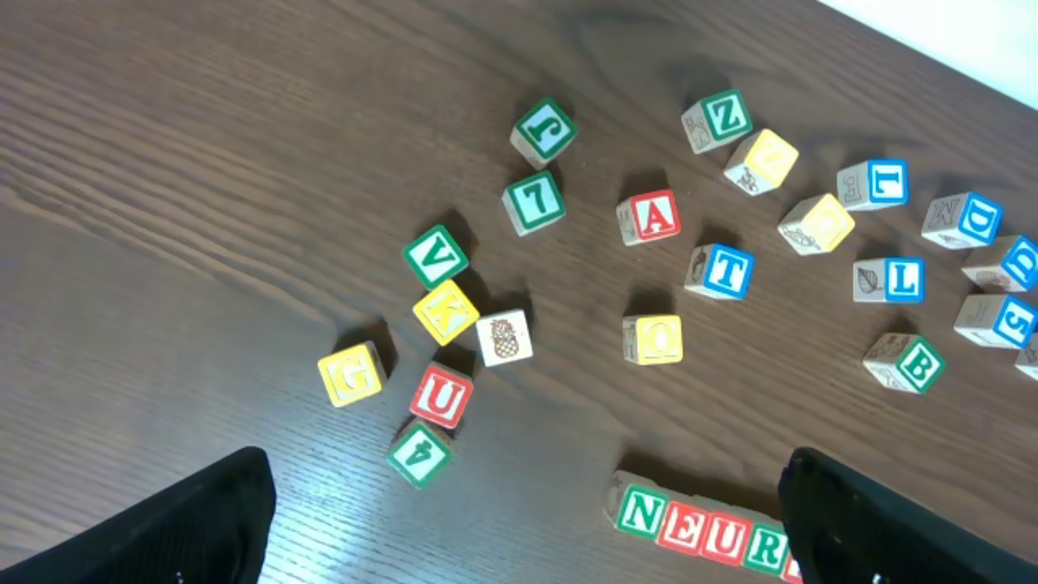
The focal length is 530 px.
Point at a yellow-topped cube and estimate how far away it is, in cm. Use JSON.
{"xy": [763, 161], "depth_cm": 35.0}
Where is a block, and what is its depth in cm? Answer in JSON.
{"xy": [964, 216], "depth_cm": 36.8}
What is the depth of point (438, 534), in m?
0.347
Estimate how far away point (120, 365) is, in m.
0.324
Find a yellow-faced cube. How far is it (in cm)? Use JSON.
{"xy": [445, 310], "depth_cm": 32.1}
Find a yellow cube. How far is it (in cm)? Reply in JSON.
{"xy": [351, 367], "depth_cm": 31.3}
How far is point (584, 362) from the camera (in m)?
0.362
